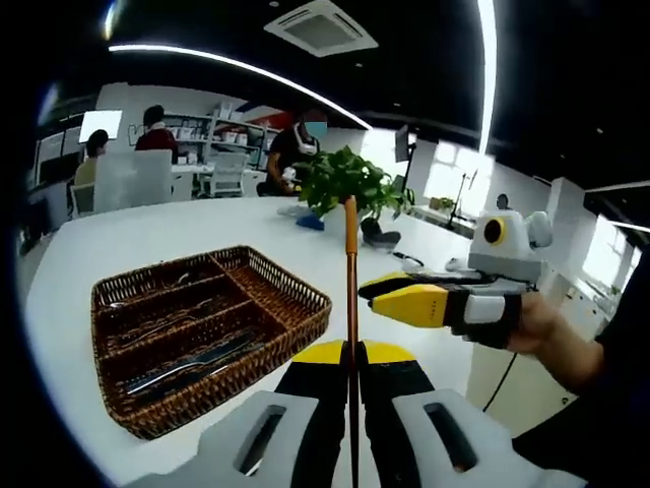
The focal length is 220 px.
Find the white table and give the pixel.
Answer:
(152, 239)

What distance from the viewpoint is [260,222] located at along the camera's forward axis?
2.453 ft

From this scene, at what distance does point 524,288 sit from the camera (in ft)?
0.452

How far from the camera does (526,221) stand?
0.492ft

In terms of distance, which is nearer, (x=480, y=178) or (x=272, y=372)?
(x=272, y=372)

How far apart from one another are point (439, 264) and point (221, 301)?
73.0cm

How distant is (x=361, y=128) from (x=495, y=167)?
366.7 cm

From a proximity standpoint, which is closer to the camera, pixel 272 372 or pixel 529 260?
pixel 529 260

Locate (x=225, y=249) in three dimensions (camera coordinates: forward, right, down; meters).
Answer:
(0.384, -0.241, -0.002)

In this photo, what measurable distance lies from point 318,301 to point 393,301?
217 millimetres

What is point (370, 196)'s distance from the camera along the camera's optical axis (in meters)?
0.628

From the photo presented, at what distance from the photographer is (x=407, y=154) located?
5.759ft

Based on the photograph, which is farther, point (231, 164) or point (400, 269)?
point (231, 164)

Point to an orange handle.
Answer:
[350, 244]

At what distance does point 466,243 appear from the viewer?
135.1cm

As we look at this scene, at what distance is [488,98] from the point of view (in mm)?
1841

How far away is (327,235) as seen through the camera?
78.0cm

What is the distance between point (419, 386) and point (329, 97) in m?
5.180

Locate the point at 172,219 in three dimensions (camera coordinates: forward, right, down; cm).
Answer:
(57.5, -62.0, -11.2)
